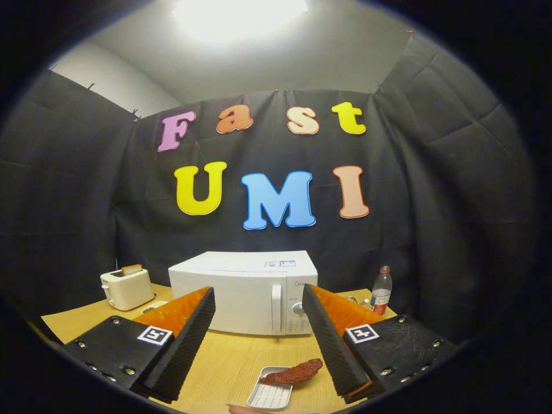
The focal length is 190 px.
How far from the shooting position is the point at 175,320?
7.8 cm

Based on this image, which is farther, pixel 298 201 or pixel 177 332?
pixel 298 201

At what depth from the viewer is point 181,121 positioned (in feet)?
3.26

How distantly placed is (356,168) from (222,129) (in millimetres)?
768

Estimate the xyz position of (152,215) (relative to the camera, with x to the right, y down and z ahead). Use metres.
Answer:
(-0.667, 0.046, 0.867)

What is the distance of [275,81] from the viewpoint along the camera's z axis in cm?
189.6

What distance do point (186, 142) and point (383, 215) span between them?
115.8cm

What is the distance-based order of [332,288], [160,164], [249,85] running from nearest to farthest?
[332,288] → [160,164] → [249,85]

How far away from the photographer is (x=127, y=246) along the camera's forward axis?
2.680ft

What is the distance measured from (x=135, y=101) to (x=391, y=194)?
7.806 feet

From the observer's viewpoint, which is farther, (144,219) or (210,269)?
(144,219)

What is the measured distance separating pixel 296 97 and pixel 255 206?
32.97 inches

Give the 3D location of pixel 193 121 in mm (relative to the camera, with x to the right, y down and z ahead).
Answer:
(-501, -622, 985)

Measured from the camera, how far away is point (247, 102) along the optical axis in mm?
999

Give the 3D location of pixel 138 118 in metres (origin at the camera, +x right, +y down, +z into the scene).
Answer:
(-1.043, -0.817, 1.020)

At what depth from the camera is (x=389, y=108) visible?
32.25 inches

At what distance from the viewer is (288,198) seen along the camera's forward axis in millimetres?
868

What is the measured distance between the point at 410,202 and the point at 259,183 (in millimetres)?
768

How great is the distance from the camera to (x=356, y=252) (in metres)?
0.81

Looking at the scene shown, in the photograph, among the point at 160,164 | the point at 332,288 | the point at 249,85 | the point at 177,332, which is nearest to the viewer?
the point at 177,332

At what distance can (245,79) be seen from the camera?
6.034 ft

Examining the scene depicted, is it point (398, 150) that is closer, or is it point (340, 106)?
point (398, 150)

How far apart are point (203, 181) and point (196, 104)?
68.8 centimetres
